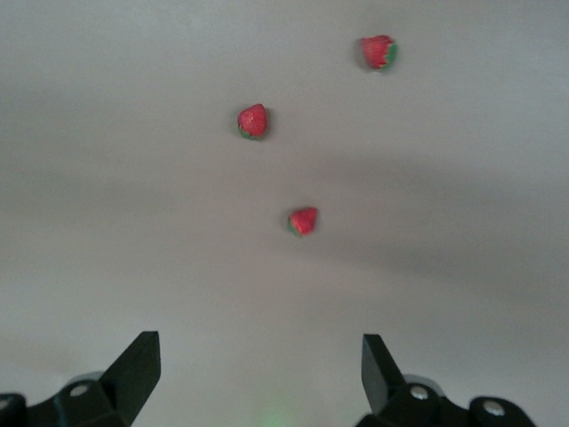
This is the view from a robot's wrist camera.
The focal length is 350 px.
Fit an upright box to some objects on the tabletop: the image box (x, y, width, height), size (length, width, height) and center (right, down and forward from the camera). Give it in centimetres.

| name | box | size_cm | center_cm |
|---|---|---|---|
| red strawberry | [360, 35, 37, 34] | [3.4, 2.8, 2.2] | [9.3, -15.9, 33.7] |
| red strawberry | [237, 104, 30, 35] | [3.2, 2.7, 2.7] | [-3.3, -9.9, 36.6] |
| red strawberry | [288, 207, 30, 30] | [3.2, 2.6, 2.4] | [2.2, 0.9, 40.8] |

